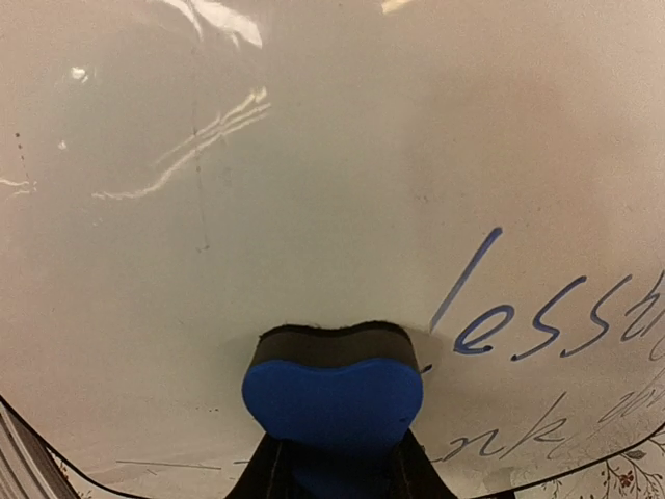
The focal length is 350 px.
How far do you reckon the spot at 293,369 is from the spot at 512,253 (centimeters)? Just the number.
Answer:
5.6
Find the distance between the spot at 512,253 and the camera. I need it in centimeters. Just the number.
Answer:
7.6
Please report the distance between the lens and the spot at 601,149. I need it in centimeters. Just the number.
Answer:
6.2
